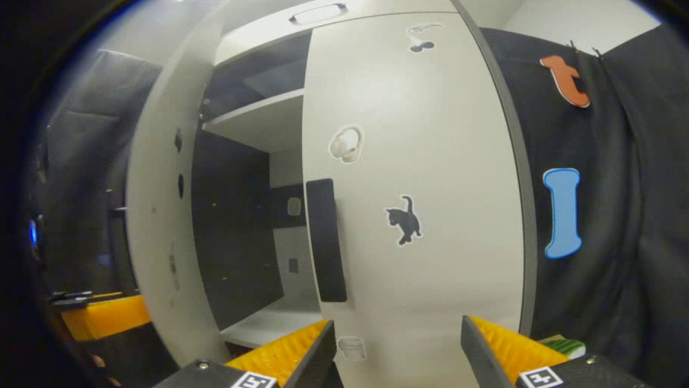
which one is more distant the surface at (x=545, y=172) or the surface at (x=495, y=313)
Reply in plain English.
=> Out of the surface at (x=545, y=172) and the surface at (x=495, y=313), the one further from the camera is the surface at (x=545, y=172).
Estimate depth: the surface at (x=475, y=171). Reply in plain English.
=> From the lens, the surface at (x=475, y=171) is about 232 mm away.
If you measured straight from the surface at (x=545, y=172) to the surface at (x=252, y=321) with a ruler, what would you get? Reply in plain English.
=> The actual distance between the surface at (x=545, y=172) and the surface at (x=252, y=321) is close to 852 mm.
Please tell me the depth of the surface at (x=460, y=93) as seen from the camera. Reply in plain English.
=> Measured from the camera, the surface at (x=460, y=93) is 246 mm away.
